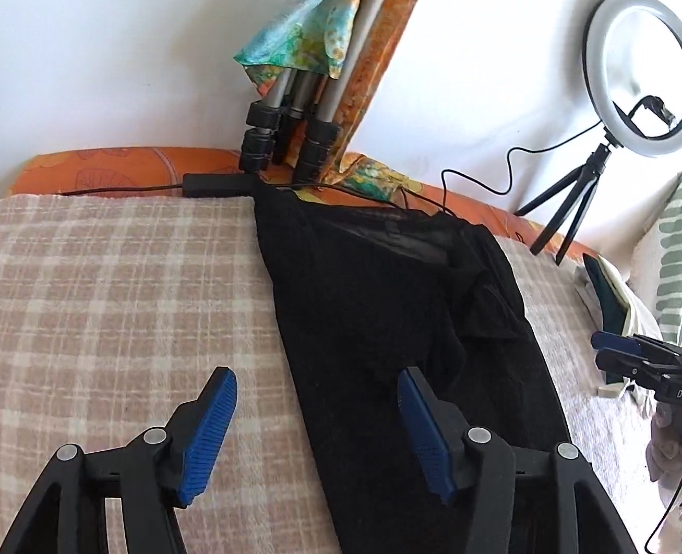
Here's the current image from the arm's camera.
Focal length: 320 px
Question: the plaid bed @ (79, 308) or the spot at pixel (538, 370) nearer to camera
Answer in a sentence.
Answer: It's the plaid bed @ (79, 308).

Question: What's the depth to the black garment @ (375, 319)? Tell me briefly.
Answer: Somewhere near 211 mm.

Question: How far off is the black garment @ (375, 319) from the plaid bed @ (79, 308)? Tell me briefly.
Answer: approx 194 mm

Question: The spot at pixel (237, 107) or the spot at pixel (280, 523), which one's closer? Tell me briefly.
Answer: The spot at pixel (280, 523), by the look of it.

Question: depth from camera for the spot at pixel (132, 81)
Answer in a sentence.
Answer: The camera is 208 mm from the spot at pixel (132, 81).

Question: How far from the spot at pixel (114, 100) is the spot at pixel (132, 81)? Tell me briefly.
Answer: Straight line: 28 mm.

